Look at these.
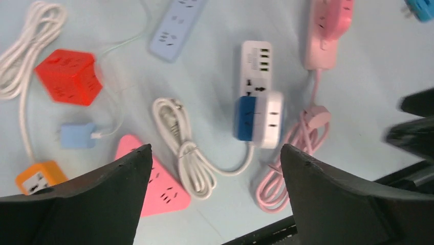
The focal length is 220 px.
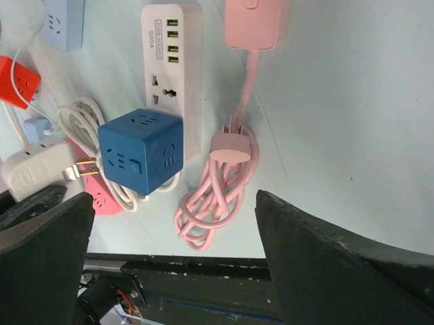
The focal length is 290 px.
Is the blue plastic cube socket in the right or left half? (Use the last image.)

left

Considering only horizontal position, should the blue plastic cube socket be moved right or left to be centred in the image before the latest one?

right

